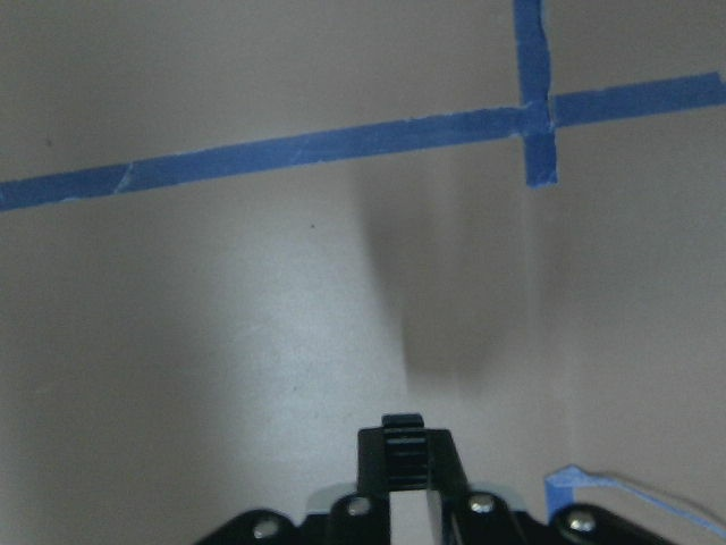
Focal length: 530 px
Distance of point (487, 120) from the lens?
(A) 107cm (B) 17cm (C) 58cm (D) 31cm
B

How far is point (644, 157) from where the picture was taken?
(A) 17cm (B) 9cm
A

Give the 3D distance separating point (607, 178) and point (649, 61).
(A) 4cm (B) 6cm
A

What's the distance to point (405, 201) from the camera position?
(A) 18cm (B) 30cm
A

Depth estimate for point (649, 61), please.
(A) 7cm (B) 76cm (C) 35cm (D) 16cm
D

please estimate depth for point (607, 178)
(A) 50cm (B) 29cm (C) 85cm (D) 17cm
D

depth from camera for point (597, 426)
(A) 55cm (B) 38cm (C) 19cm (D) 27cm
C

